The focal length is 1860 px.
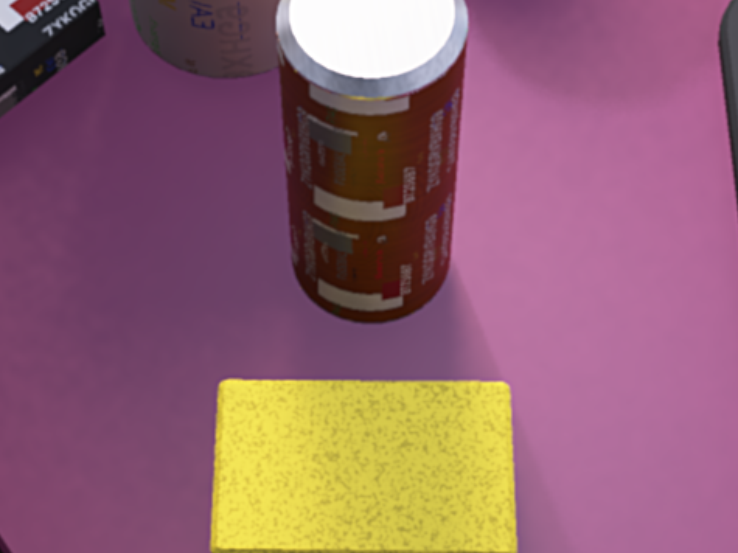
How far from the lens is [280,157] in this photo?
648mm

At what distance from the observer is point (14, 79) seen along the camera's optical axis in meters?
0.648

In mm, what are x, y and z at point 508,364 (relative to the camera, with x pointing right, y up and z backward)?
(45, -28, -607)

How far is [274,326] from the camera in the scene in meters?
0.614

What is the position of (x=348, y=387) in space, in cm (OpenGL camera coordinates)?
(-0.6, -3.4, -57.0)

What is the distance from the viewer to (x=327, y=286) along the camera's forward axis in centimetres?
59.7

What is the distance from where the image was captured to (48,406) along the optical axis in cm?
59.9

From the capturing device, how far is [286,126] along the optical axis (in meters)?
0.543

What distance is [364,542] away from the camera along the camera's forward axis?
0.545 meters

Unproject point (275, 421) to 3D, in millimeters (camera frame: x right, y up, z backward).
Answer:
(-28, -44, -564)

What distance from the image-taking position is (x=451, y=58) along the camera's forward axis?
0.507 meters

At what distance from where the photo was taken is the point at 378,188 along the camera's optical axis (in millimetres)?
540
